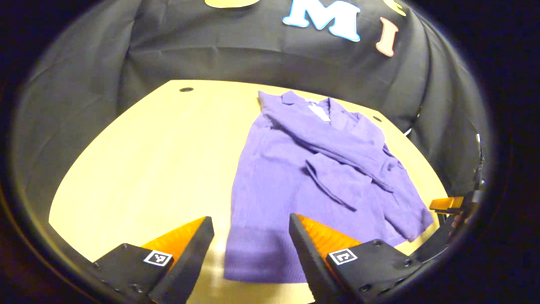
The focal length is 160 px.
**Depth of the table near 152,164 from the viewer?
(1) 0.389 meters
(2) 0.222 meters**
(2)

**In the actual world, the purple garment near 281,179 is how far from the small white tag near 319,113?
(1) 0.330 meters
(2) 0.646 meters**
(1)

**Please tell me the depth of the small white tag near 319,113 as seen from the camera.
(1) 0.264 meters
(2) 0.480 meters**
(2)

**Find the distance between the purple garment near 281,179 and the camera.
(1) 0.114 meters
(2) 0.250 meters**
(2)

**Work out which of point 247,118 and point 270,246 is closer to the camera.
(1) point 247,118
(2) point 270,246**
(2)

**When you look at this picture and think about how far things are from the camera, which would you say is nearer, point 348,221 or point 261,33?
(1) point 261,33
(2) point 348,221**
(2)

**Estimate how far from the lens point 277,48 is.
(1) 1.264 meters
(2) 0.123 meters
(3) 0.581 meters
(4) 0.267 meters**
(3)

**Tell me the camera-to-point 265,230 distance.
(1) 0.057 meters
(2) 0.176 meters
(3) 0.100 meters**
(2)

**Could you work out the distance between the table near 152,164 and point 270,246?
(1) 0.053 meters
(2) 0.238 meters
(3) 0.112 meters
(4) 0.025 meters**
(2)

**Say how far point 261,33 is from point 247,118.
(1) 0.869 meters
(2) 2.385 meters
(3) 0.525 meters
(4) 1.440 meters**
(3)

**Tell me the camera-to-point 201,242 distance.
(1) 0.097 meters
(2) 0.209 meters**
(1)

